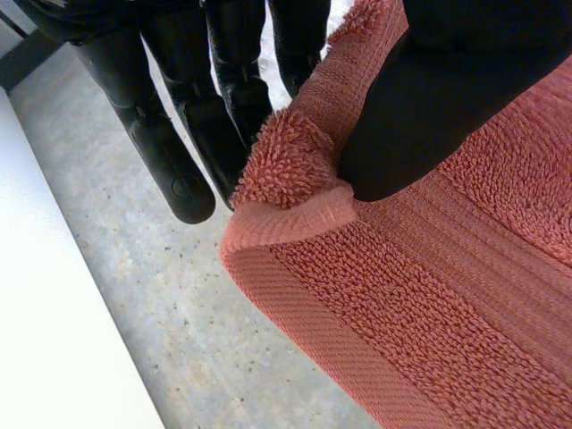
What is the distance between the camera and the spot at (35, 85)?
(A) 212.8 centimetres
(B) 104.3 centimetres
B

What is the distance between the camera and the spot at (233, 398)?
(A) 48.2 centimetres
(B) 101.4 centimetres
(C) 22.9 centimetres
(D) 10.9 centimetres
A

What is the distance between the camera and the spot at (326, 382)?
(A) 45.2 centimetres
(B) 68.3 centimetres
A

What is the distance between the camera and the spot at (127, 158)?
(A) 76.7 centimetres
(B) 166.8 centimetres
A

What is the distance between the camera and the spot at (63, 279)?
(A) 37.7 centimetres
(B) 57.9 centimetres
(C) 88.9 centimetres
B

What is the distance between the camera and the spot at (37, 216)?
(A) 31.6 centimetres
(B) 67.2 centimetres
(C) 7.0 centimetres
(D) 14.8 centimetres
B

